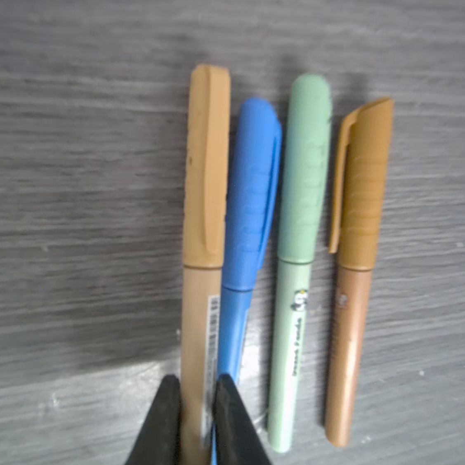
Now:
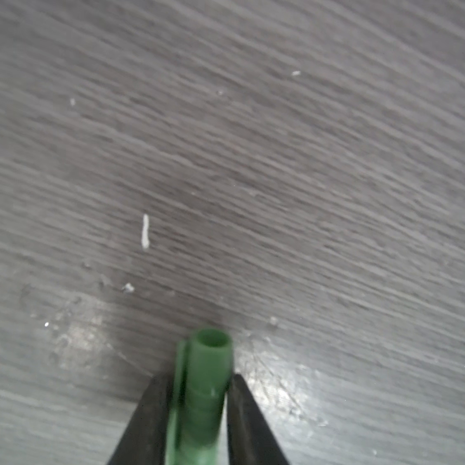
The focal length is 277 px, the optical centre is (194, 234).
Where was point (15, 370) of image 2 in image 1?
out of view
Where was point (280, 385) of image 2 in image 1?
out of view
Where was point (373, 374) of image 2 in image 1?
out of view
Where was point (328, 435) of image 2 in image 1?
out of view
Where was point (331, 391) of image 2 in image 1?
out of view
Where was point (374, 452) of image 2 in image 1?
out of view
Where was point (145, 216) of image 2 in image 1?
out of view
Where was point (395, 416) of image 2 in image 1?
out of view
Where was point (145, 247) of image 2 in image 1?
out of view
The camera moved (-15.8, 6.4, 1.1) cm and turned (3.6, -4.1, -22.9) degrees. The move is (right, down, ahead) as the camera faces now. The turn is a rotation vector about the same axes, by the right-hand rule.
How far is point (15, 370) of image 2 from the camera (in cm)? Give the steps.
Match in image 1: out of view, so can't triangulate
Estimated depth: about 9.2 cm
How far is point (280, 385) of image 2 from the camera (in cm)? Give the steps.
Match in image 1: out of view, so can't triangulate
Estimated depth: about 10.1 cm
